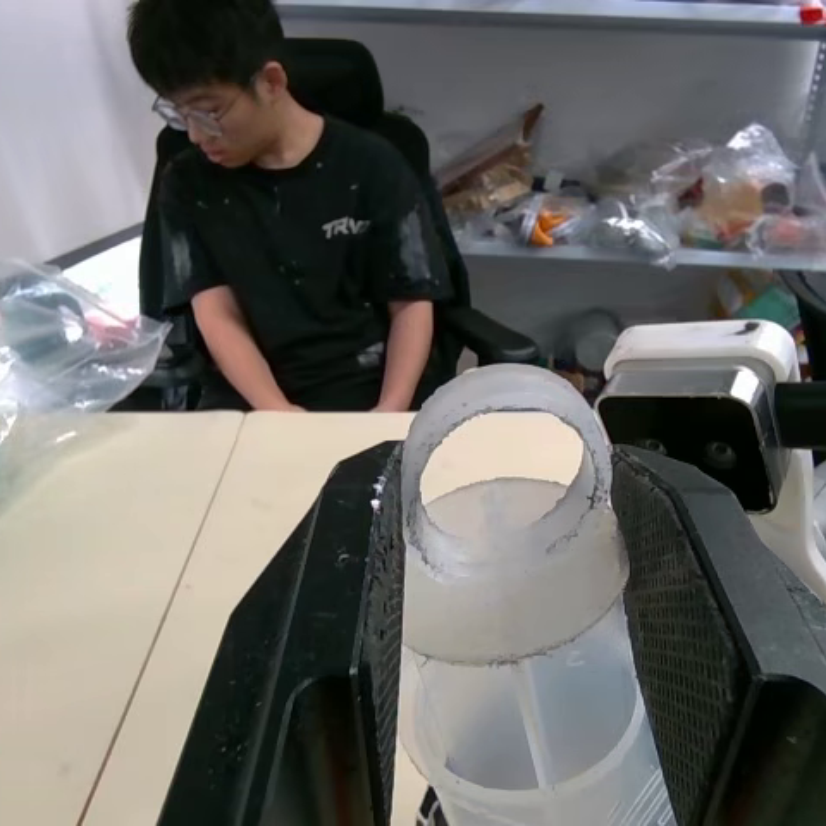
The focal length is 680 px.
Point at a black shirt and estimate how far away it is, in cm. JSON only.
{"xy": [317, 241], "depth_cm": 101.8}
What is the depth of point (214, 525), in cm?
48.0
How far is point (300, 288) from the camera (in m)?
1.032
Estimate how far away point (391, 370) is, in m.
1.045
